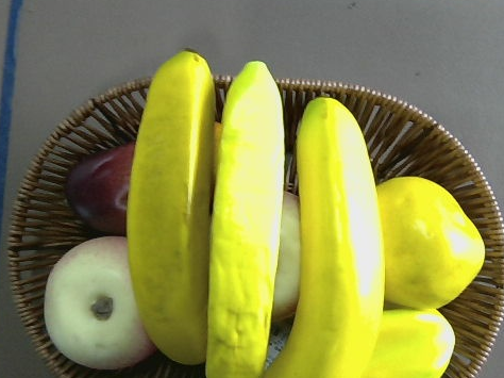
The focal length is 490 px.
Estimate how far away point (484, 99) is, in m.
0.33
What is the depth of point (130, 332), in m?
0.28
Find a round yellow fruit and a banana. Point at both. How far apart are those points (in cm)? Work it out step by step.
Round yellow fruit: at (434, 249), depth ≈ 25.9 cm
Banana: at (169, 194), depth ≈ 25.1 cm
Difference across the image ≈ 14.1 cm
Depth difference = 25.9 − 25.1 = 0.8 cm
Total distance = √(difference across the image² + depth difference²) = √(14.1² + 0.8²) = 14.1 cm
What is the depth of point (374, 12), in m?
0.34
